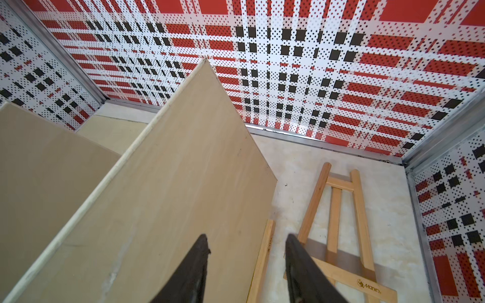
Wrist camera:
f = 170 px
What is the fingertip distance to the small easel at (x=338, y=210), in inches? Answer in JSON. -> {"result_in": 15.4}
